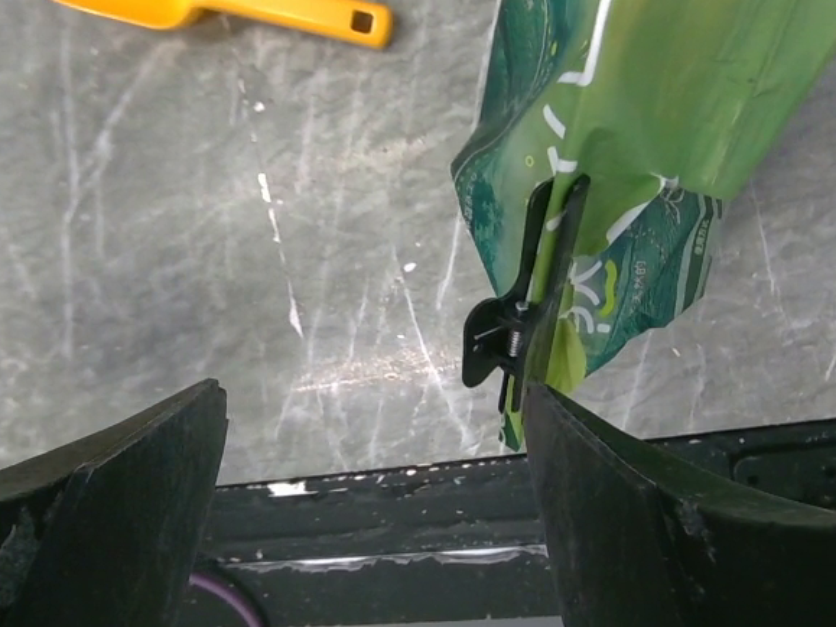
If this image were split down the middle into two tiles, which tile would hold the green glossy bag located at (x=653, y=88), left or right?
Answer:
Right.
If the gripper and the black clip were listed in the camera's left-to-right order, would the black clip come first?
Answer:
No.
